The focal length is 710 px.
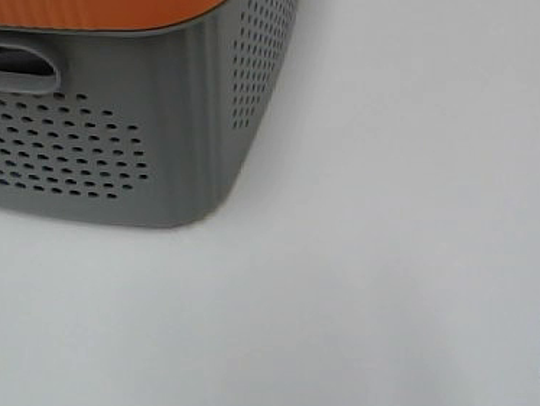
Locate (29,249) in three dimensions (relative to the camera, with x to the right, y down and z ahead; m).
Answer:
(-0.138, 0.026, 0.417)

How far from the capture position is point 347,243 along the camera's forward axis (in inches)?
16.50

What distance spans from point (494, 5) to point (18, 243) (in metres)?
0.39

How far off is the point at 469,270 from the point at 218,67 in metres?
0.19

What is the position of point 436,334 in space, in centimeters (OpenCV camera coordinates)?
(8.8, 6.9, 38.7)

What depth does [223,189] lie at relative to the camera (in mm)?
423

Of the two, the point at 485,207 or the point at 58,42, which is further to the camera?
the point at 485,207

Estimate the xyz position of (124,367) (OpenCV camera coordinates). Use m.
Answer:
(-0.074, 0.083, 0.376)

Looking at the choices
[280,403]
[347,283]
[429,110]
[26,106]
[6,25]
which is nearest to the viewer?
[6,25]

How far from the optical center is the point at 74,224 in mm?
426

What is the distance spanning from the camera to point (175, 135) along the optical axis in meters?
0.34

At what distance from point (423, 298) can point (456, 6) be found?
26.0 centimetres

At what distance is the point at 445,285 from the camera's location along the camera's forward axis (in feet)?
1.32

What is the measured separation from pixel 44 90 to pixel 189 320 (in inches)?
5.82

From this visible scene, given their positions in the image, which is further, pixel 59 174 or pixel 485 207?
pixel 485 207

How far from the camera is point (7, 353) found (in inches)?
14.99

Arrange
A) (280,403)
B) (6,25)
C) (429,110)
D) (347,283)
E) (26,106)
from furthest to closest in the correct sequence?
(429,110) → (347,283) → (280,403) → (26,106) → (6,25)

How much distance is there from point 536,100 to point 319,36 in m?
0.16

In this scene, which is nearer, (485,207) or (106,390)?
(106,390)

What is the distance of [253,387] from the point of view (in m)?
0.37

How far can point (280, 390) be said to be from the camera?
1.212 ft

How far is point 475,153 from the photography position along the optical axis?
458 mm

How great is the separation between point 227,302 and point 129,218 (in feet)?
0.24
